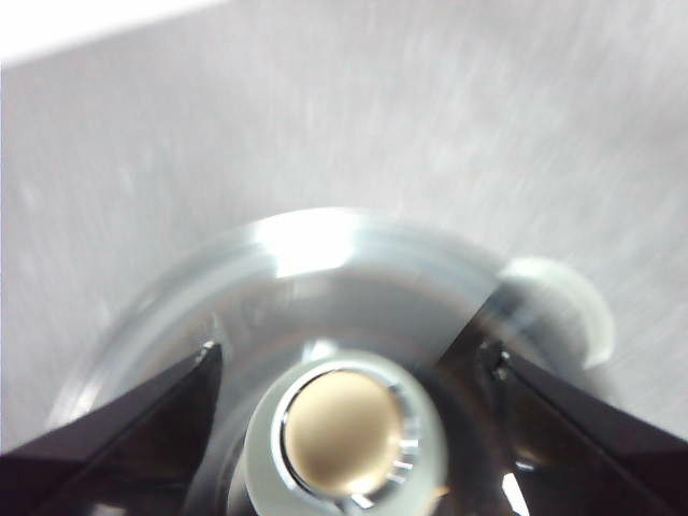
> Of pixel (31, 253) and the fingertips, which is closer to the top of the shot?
Pixel (31, 253).
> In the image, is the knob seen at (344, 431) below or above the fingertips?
Below.
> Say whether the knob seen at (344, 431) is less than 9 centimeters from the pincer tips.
Yes.
